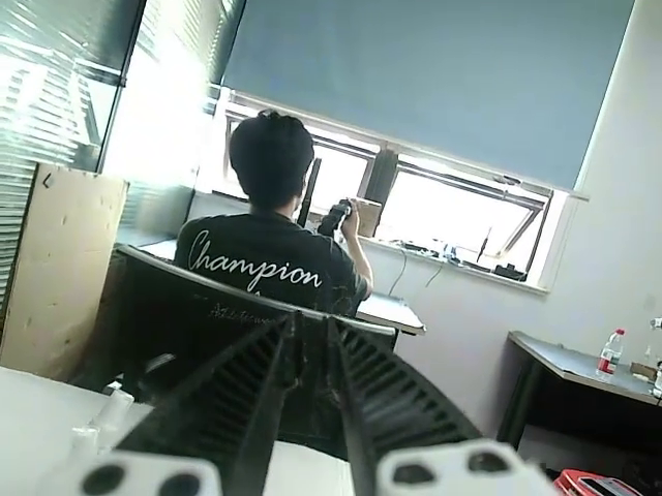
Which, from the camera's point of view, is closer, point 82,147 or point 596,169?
point 82,147

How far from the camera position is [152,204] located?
1.886 m

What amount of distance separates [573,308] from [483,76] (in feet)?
4.271

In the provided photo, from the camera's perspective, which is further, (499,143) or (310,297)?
(499,143)

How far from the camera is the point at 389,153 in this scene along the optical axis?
8.182 ft

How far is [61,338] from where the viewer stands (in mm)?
1435

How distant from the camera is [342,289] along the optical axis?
3.537 feet

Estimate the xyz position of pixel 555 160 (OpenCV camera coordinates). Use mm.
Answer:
(1074, -437, 2330)

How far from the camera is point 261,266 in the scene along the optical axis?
990 millimetres

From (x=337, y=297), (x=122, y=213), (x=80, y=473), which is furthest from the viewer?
(x=122, y=213)

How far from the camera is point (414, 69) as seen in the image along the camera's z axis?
2256 millimetres

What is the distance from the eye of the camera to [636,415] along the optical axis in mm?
2333

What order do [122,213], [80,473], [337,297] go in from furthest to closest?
[122,213], [337,297], [80,473]

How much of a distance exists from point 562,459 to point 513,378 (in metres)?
0.448

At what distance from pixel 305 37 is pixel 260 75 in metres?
0.282

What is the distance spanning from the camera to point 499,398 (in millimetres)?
2558

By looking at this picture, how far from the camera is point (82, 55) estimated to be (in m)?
1.189

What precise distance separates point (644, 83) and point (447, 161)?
107.8cm

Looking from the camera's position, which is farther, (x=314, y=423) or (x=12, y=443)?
(x=314, y=423)

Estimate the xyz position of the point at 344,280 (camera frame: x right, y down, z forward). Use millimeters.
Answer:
(11, 75, 1076)

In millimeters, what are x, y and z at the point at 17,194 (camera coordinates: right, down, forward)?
(-772, -128, 1114)

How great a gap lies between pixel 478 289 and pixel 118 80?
1931 mm

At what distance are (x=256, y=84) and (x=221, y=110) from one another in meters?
0.222
